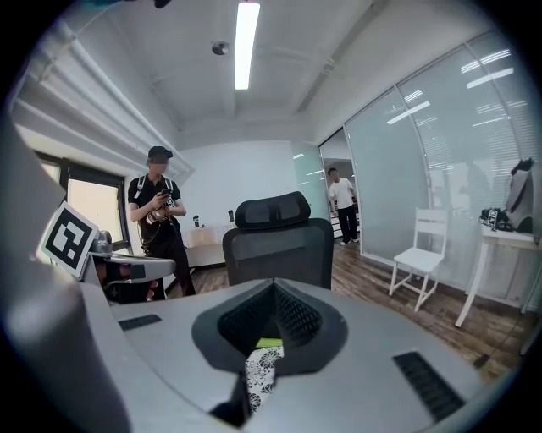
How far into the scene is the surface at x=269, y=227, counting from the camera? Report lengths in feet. 1.9 ft
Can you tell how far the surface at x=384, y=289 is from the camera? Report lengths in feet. 3.2 ft
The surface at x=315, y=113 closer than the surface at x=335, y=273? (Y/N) N
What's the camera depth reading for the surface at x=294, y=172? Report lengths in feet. 7.7 ft
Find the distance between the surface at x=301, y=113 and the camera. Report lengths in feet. 7.9 ft
